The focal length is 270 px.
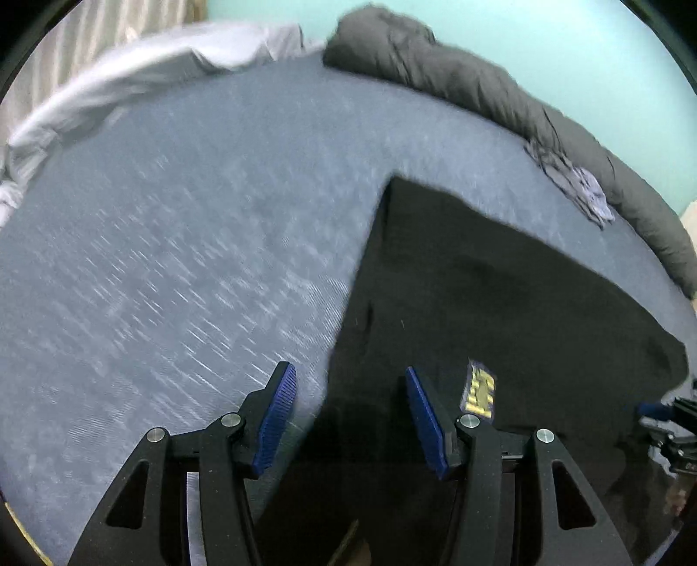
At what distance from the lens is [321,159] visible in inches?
10.18

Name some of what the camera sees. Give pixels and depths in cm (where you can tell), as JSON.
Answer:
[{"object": "pale turquoise wall", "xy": [544, 48]}, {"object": "bed", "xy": [183, 244], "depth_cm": 16.6}]

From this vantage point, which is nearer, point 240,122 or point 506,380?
point 506,380

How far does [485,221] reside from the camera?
9.09 inches

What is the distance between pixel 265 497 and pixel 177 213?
0.689 ft

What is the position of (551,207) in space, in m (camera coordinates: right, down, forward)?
(0.339, -0.149, 0.338)

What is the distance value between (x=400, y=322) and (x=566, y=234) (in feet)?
1.171

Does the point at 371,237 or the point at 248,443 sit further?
the point at 371,237

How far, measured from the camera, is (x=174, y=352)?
127 millimetres

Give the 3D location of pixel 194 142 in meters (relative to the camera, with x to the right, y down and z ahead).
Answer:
(-0.185, -0.186, 0.246)

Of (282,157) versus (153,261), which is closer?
(153,261)

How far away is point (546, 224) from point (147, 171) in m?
0.512

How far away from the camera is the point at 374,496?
4.03 inches

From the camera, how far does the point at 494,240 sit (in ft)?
0.708

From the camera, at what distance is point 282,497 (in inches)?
3.91

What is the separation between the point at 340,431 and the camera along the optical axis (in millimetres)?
120

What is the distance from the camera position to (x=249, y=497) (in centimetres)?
9.8

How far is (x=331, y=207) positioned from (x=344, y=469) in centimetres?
19.1
